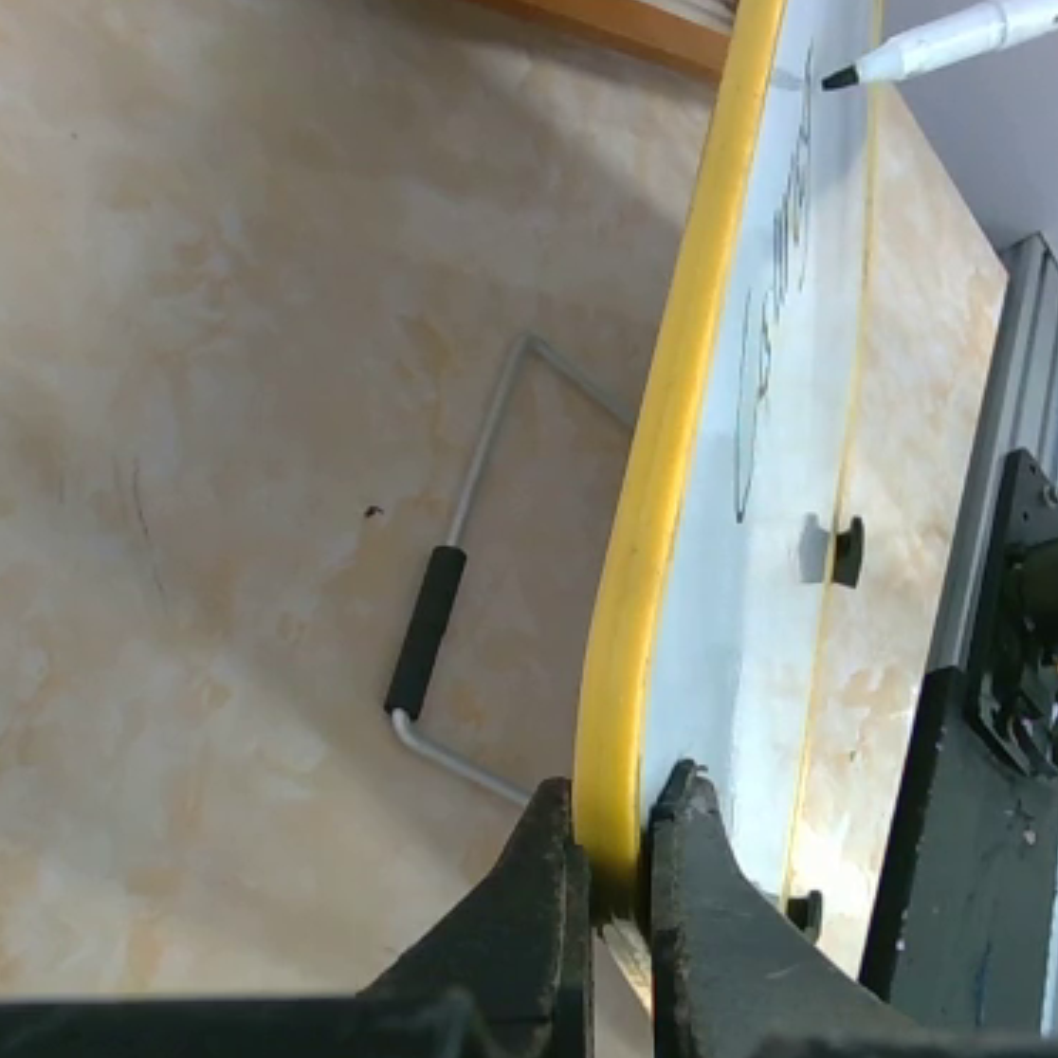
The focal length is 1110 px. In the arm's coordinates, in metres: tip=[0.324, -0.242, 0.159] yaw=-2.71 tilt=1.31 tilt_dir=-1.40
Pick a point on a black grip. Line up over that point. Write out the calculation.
Black grip: pixel (445, 570)
Spot straight below the gripper: (196, 904)
Error right in the picture ≈ 0.060 m
Error up in the picture ≈ 0.100 m
Picture right, in the arm's axes = (cos(yaw), sin(yaw)) = (cos(-2.71), sin(-2.71)) = (-0.908, -0.418)
Picture up, in the arm's axes = (-sin(yaw), cos(yaw)) = (0.418, -0.908)
Move = error right · picture right + error up · picture up = 0.060 · (-0.908, -0.418) + 0.100 · (0.418, -0.908) = (-0.013, -0.116) m
Goal = tip + move = (0.324, -0.242) + (-0.013, -0.116) = (0.311, -0.358) m
Length of the move = √((-0.013)² + (-0.116)²) = 0.117 m
Already lined up (within 0.02 m)? 0.117 ≥ 0.02, so no
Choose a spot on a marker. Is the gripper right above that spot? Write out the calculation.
Marker: pixel (1008, 21)
Spot straight below the gripper: (196, 904)
Error right in the picture ≈ 0.063 m
Error up in the picture ≈ 0.155 m
Picture right, in the arm's axes = (cos(yaw), sin(yaw)) = (cos(-2.71), sin(-2.71)) = (-0.908, -0.418)
Picture up, in the arm's axes = (-sin(yaw), cos(yaw)) = (0.418, -0.908)
Move = error right · picture right + error up · picture up = 0.063 · (-0.908, -0.418) + 0.155 · (0.418, -0.908) = (0.008, -0.167) m
Goal = tip + move = (0.324, -0.242) + (0.008, -0.167) = (0.332, -0.409) m
Length of the move = √(0.008² + (-0.167)²) = 0.167 m
Lined up (within 0.02 m)? 0.167 ≥ 0.02, so no
